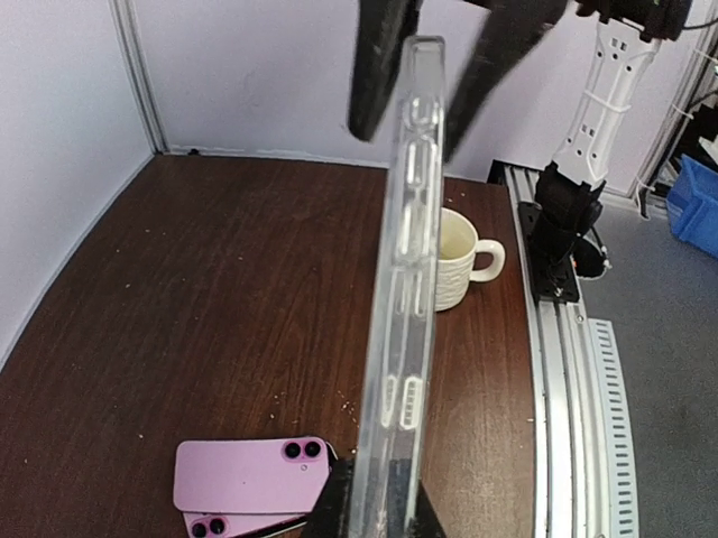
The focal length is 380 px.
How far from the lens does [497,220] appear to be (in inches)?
22.26

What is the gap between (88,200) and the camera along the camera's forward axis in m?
0.544

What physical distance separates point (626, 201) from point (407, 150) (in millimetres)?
741

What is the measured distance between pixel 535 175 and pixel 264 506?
684 mm

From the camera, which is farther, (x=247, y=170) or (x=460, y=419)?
(x=247, y=170)

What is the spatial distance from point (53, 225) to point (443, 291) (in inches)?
24.34

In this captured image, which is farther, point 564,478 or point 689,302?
point 689,302

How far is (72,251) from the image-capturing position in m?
0.501

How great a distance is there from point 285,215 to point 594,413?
0.495 meters

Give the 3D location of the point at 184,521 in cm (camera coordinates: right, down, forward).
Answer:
(-17.7, 23.1, 28.2)

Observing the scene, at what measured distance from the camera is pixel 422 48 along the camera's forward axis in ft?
0.287

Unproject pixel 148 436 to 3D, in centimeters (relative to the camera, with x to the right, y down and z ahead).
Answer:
(-23.5, 16.6, 33.3)

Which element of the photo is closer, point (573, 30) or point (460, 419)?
point (460, 419)

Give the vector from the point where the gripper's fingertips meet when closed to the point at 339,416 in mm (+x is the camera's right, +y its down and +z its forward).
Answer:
(-31, 84, 271)

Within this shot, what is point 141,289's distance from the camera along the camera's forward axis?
0.456m

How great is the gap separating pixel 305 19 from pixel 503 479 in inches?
27.04

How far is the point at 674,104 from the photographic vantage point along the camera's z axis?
461mm

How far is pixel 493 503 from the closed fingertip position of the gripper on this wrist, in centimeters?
29.2

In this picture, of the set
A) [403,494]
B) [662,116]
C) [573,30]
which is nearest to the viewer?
[403,494]

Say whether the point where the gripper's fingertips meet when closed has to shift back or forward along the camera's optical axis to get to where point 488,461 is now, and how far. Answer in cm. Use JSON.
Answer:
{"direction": "forward", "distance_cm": 24.1}

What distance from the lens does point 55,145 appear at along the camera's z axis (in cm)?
44.2

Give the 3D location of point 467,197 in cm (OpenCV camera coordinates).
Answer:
(16.2, -13.6, 59.7)

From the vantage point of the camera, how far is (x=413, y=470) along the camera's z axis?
0.067 metres

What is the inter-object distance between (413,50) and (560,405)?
40.0 centimetres

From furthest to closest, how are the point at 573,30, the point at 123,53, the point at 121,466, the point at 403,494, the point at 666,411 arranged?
the point at 123,53 → the point at 573,30 → the point at 666,411 → the point at 121,466 → the point at 403,494

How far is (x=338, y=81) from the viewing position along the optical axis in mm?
588

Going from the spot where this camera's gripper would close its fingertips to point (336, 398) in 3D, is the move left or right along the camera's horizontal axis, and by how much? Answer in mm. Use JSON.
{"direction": "left", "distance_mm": 35}
